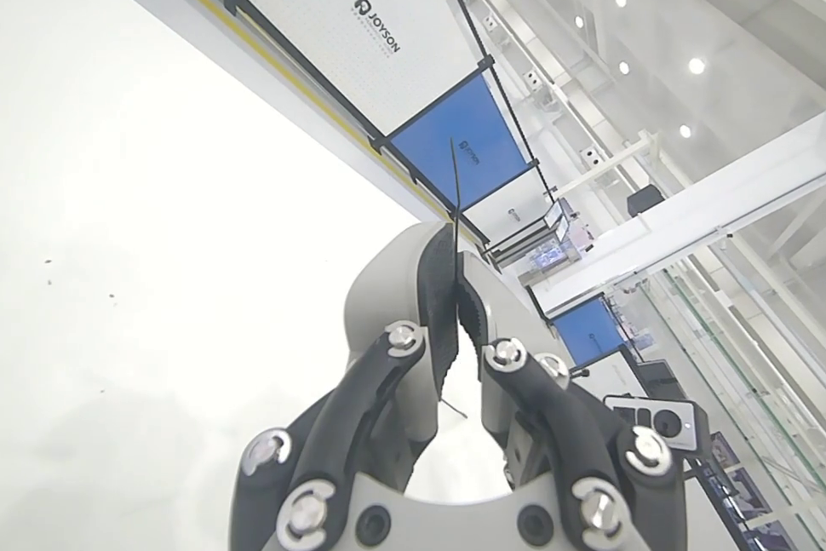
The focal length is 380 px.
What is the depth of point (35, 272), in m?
0.170
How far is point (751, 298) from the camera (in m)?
4.451
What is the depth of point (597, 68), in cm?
557.1
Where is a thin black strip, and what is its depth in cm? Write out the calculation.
Pixel: (484, 63)
Edge pixels: (390, 139), (492, 58)
Size in pixels = √((492 − 390)² + (139 − 58)²) = 130 px
Physical size ≈ 83.6 cm
Depth = focal length × physical size / size in pixels = 380 × 83.6 / 130 = 244.4 cm
